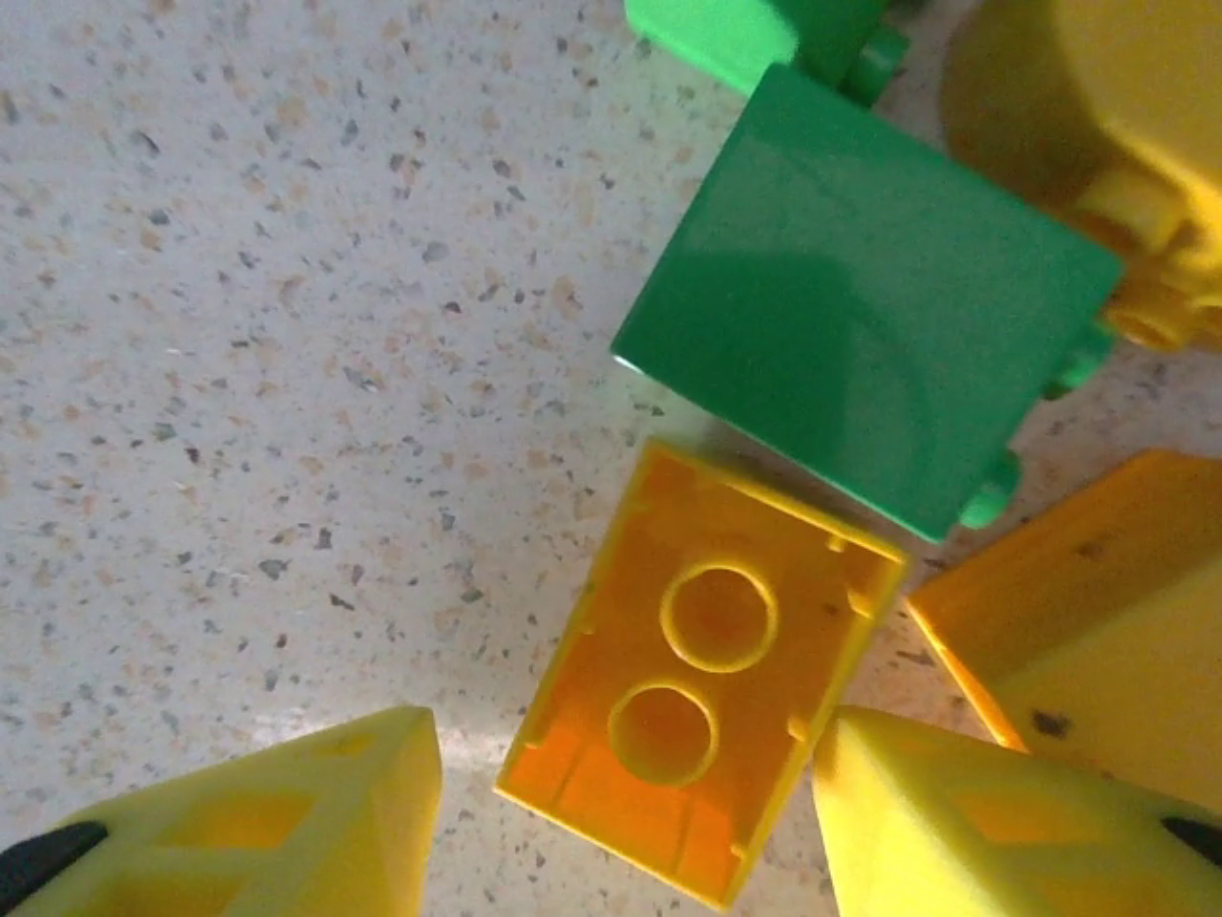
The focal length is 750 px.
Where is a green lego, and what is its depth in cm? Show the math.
Location: (850, 297)
Endpoints: (691, 206), (1031, 403)
Apparent size = sqrt((1031 - 691)**2 + (403 - 206)**2) = 393 px
Actual size ~ 3.8 cm
Distance from the camera = focal length * actual size / apparent size = 750 * 3.8 / 393 = 7.3 cm
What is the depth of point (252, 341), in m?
0.111
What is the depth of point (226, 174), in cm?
10.8
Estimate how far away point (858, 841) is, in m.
0.078
